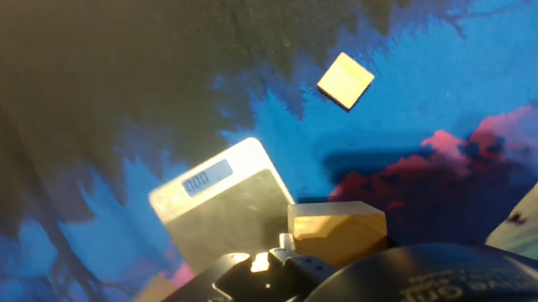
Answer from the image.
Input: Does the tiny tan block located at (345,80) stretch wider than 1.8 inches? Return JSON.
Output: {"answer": false}
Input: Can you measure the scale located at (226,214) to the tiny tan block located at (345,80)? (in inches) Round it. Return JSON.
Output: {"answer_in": 6}
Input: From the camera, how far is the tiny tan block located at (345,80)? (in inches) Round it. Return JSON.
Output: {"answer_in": 11}
